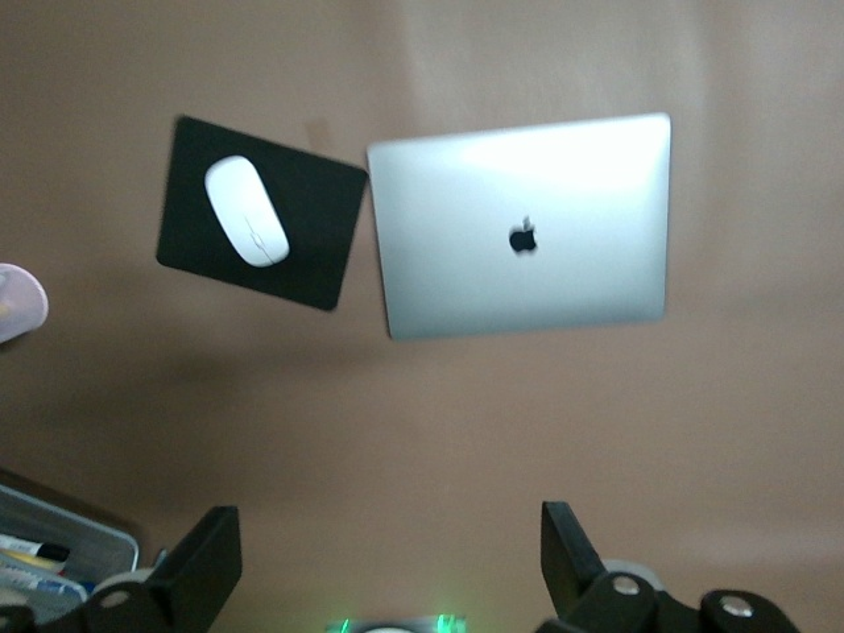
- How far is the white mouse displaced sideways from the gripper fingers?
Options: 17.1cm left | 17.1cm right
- 17.1cm left
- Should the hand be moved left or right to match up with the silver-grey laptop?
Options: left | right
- right
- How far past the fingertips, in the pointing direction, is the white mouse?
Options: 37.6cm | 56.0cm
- 37.6cm
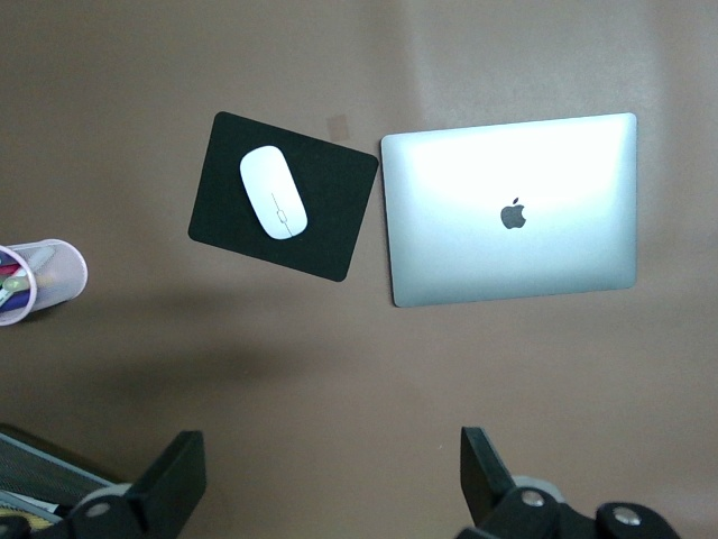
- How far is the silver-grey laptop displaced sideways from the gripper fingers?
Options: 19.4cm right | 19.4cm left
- 19.4cm right
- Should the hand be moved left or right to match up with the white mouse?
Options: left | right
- left
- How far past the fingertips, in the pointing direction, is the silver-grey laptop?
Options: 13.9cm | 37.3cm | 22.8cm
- 37.3cm
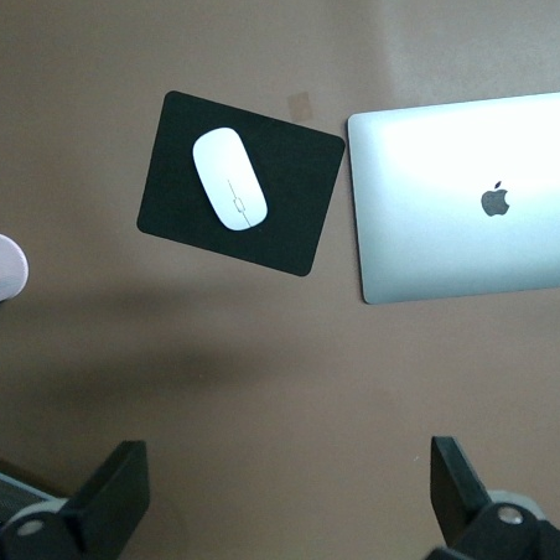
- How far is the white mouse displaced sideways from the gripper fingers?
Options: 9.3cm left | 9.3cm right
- 9.3cm left
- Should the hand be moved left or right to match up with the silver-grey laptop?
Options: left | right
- right
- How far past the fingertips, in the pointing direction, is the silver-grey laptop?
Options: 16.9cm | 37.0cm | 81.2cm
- 37.0cm
